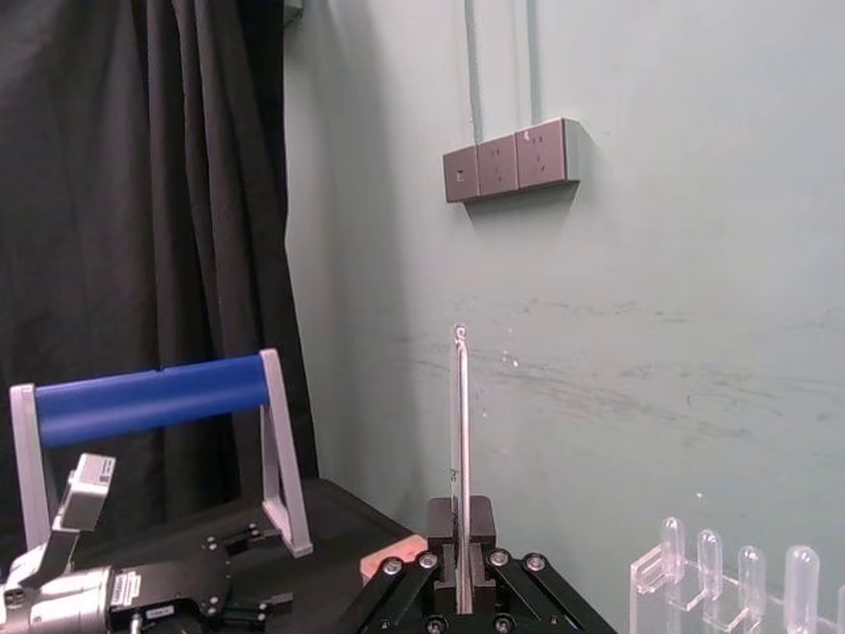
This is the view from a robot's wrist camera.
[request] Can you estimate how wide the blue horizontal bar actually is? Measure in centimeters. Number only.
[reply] 6.9
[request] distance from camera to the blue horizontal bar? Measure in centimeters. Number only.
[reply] 62.6
